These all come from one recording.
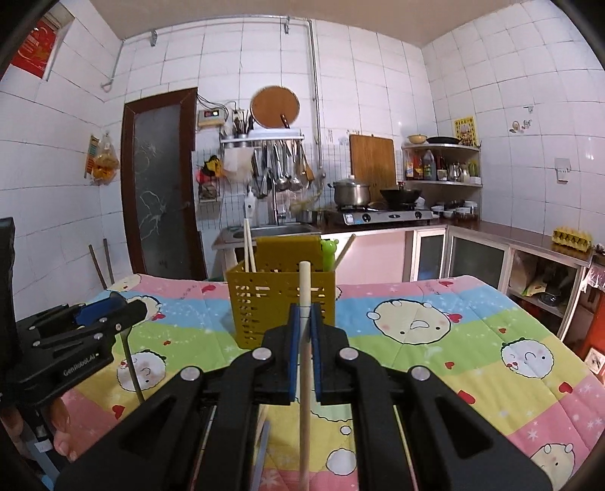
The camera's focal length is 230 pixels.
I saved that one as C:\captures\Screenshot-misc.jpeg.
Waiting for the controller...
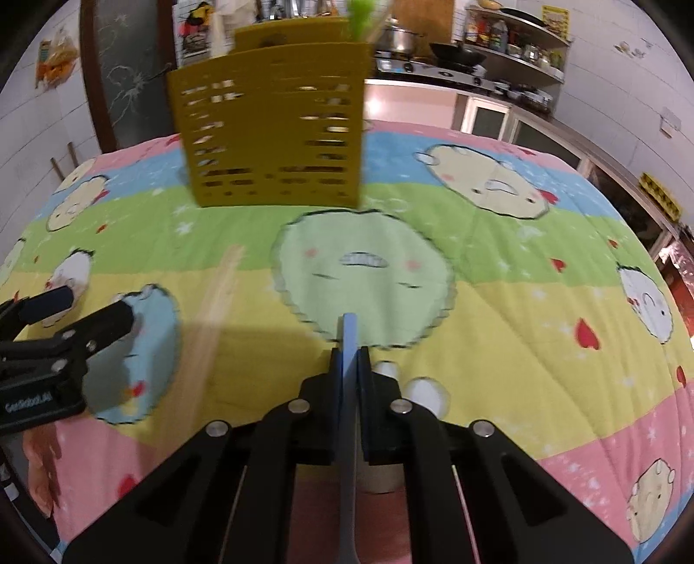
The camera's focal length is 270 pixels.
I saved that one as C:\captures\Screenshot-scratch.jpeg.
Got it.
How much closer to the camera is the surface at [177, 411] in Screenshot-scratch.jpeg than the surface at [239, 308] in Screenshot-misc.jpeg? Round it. 22 cm
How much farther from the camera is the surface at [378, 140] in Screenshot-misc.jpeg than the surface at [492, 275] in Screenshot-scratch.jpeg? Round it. 159 cm
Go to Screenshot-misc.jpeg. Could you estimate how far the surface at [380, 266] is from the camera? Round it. about 142 cm
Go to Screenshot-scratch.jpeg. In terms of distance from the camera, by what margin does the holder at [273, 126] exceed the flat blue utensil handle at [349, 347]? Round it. about 4 cm
